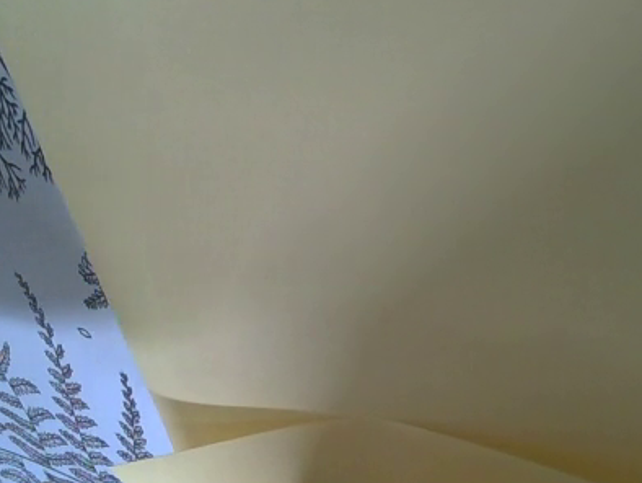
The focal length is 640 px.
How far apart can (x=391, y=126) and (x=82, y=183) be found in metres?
0.052

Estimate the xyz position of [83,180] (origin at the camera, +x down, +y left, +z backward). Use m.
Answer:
(-0.009, 0.034, -0.093)

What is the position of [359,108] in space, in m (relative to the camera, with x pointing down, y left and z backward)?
(-0.013, -0.004, -0.064)

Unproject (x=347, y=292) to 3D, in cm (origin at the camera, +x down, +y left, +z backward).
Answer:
(0.6, -0.3, -7.2)

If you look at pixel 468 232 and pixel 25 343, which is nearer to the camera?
pixel 468 232

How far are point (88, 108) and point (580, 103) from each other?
0.063 meters

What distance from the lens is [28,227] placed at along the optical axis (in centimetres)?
10.6

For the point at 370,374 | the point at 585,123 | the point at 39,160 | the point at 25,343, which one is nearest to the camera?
the point at 585,123

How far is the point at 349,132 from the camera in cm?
6.5

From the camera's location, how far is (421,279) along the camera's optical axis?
0.066 m

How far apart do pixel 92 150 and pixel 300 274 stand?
3.7cm

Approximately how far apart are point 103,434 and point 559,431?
0.087 metres

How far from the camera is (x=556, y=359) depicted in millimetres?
60

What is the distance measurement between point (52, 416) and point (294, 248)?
0.081 m

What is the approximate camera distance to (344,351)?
0.075 metres

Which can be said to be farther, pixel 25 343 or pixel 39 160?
pixel 25 343

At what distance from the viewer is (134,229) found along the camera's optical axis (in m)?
0.090

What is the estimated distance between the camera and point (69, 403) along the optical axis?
0.120 m

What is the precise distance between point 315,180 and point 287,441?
0.038 m

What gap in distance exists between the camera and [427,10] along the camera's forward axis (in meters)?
0.057

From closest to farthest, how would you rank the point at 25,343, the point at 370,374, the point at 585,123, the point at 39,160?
1. the point at 585,123
2. the point at 370,374
3. the point at 39,160
4. the point at 25,343

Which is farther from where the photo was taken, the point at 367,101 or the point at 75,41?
the point at 75,41

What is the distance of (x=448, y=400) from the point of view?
0.226 feet
